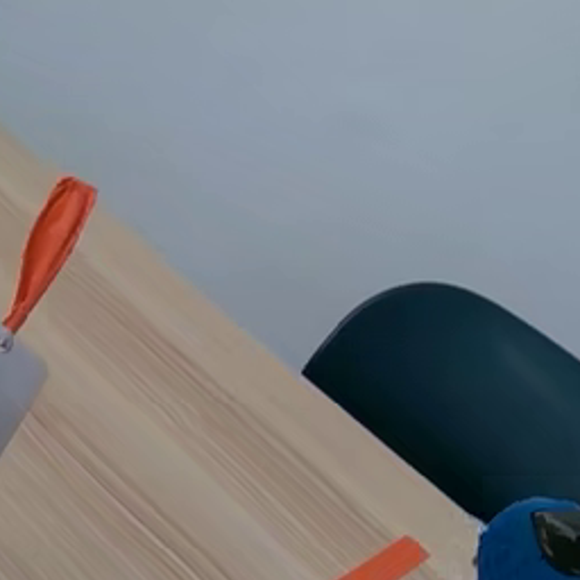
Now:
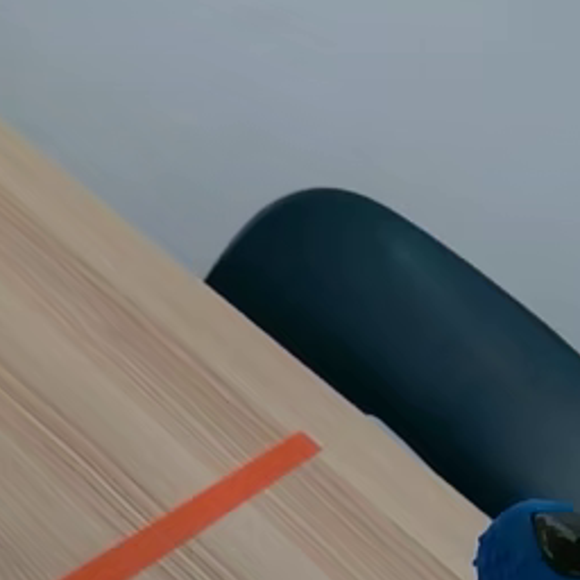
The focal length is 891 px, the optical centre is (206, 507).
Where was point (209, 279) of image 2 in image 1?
[307, 372]
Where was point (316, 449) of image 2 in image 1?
[423, 555]
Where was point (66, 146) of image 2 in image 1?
[156, 239]
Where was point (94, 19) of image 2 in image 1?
[189, 118]
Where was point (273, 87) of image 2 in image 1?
[363, 183]
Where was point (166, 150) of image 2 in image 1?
[255, 244]
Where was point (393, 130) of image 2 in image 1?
[484, 226]
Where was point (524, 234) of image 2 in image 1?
out of view
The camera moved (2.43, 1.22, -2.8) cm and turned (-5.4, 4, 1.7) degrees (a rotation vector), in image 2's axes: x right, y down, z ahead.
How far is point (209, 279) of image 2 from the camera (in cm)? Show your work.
Match in image 1: (307, 372)
Lens distortion: small
With the camera's turn undone = (307, 372) rotated by (5.4, -4, -1.7) degrees = (240, 283)
Disparity in x = 240 - 209 = 31 px
Pixels from centre = 240 - 206 = 34 px
Depth = (focal length * move right - pixels from centre * move ahead) / disparity = (891 * 2.43 - 34 * (-2.8)) / 31 = (2165.13 - (-95.2)) / 31 = 2260.33 / 31 = 72.9 cm
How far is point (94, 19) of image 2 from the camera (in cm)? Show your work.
Match in image 1: (189, 118)
Lens distortion: too large to triangulate
Estimated depth ≈ 105.2 cm
